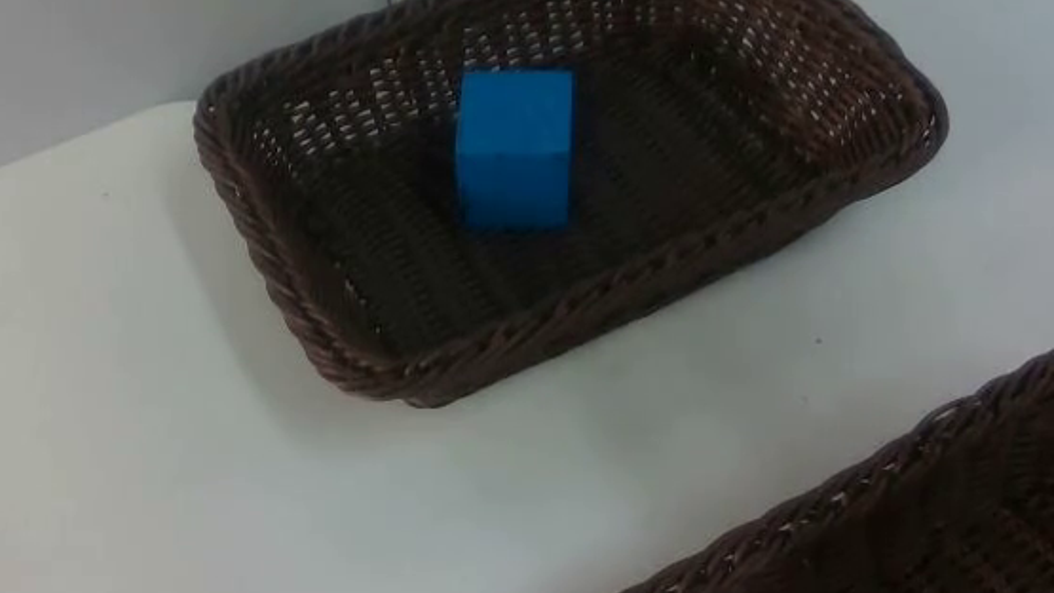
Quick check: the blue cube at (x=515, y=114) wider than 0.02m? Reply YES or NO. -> YES
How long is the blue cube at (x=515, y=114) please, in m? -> 0.069
